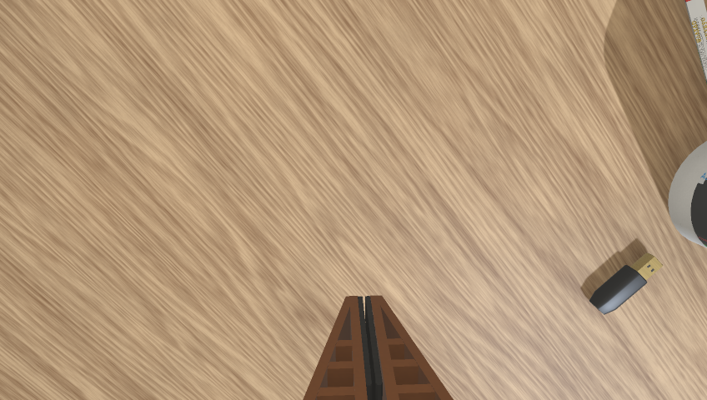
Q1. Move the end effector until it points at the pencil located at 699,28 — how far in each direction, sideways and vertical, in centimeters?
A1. Right by 16.4 centimeters, then up by 7.8 centimeters

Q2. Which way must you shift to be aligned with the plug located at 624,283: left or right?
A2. Right

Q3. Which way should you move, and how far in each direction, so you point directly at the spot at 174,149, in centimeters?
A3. Left by 8.6 centimeters, then up by 2.2 centimeters

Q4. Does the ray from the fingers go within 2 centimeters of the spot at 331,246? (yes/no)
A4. No

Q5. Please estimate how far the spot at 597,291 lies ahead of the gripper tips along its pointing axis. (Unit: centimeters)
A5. Around 12.3 centimeters

